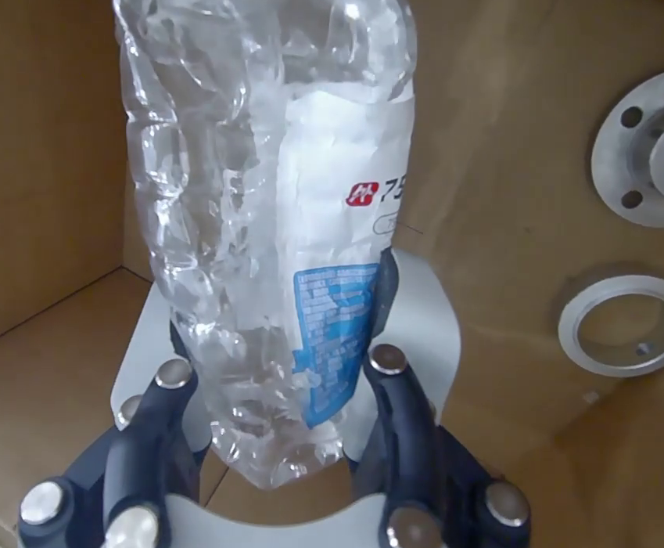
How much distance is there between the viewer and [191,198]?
0.254 ft

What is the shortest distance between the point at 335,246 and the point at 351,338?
2.7 centimetres

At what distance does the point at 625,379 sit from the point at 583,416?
0.095 feet

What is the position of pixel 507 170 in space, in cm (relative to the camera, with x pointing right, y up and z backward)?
(7.2, 4.1, -15.9)

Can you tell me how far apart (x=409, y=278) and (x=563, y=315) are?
0.369 feet

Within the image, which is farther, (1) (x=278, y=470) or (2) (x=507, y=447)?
(2) (x=507, y=447)

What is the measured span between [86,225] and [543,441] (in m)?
0.278

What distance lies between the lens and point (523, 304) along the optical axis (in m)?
0.184

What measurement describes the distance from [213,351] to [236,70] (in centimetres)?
6.5

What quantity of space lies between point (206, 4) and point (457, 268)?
0.510 ft

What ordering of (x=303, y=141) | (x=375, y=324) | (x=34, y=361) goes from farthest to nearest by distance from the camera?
(x=34, y=361), (x=375, y=324), (x=303, y=141)

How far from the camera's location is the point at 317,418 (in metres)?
0.105

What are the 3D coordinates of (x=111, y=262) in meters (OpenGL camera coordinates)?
(-0.139, 0.005, -0.222)

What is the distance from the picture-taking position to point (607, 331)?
7.05 inches

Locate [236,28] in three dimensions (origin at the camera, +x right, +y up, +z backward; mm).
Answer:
(-18, 45, -65)

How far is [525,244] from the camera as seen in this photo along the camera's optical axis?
6.76 inches

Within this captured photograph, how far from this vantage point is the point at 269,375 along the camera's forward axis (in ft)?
0.325

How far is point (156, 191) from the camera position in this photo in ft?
0.252

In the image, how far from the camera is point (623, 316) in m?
0.174

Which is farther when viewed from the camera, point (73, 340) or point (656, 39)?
point (73, 340)

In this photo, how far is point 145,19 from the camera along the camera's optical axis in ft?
0.204

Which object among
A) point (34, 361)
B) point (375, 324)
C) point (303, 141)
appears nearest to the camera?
point (303, 141)

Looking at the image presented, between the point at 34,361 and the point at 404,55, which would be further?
the point at 34,361
